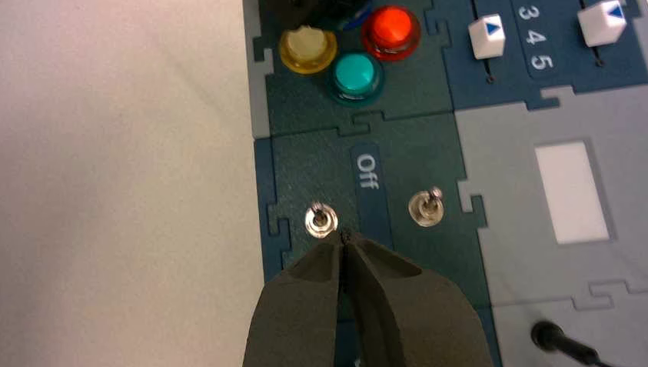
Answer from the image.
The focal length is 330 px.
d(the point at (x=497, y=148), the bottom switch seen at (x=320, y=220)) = 10 cm.
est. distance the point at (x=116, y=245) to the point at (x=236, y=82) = 17 cm.
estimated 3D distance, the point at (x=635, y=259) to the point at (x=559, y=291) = 4 cm.
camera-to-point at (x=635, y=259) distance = 16 cm.
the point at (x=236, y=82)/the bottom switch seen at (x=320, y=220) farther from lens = The point at (x=236, y=82).
